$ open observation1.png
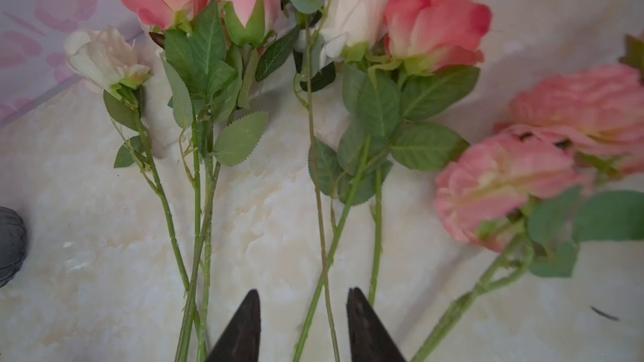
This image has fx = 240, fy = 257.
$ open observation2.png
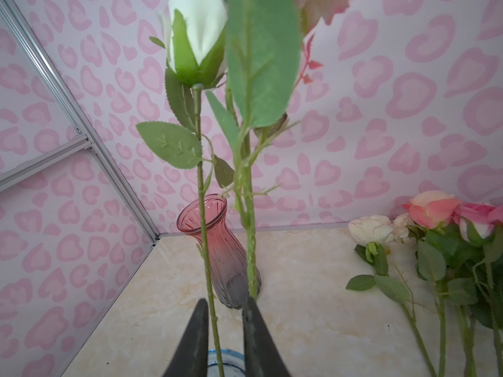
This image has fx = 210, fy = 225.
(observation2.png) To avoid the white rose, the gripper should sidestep left.
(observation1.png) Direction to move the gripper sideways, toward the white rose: left.
